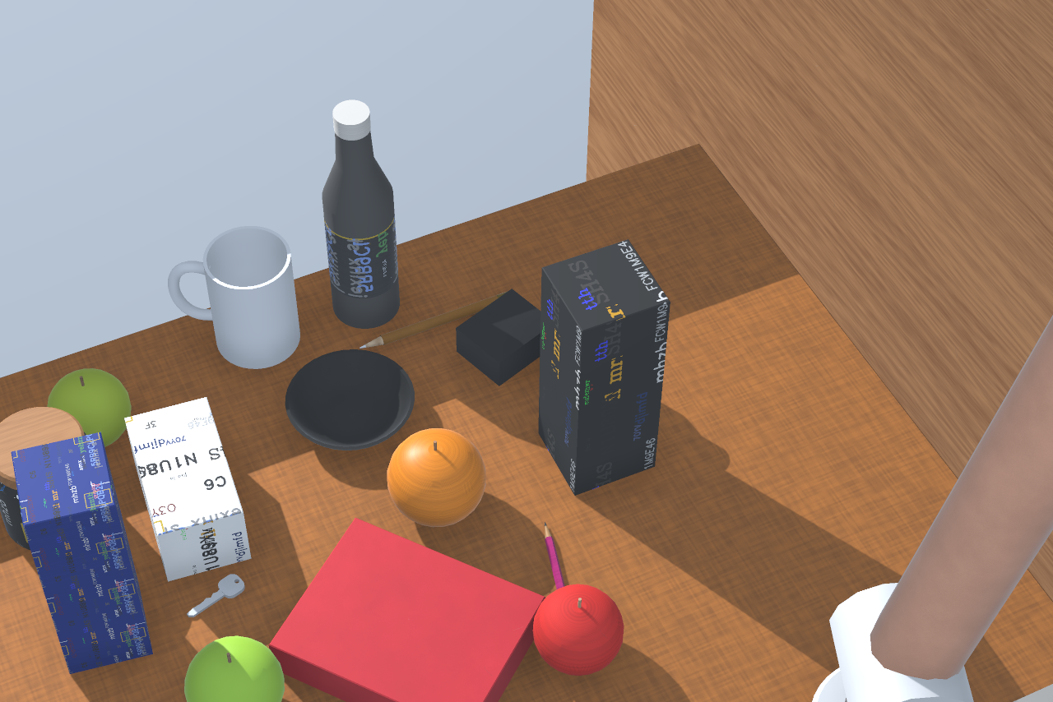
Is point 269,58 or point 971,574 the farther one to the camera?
point 269,58

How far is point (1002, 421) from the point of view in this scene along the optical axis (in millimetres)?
1203

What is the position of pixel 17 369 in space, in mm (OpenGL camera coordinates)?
(-532, -19, -2080)

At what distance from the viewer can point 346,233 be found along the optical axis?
5.478 feet

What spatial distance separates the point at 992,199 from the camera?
3138mm

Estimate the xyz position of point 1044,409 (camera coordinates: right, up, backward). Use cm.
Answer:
(30.3, -3.4, -116.3)

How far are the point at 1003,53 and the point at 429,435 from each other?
2061 millimetres

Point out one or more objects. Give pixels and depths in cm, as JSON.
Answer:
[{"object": "key", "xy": [224, 590], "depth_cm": 157.5}, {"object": "pencil", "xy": [554, 559], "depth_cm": 159.4}]

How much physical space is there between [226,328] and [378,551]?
263 millimetres

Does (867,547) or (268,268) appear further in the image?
(268,268)

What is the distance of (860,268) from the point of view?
3.04 m

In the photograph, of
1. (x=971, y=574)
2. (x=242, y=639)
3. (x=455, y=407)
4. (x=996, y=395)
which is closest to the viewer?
(x=971, y=574)

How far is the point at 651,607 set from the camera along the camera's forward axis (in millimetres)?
1572

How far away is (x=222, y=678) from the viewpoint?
1.45m

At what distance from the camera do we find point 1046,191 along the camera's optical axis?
3150 mm

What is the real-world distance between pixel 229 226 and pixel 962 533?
102.9 centimetres

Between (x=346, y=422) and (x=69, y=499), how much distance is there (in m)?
0.34

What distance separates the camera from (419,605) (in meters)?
1.53
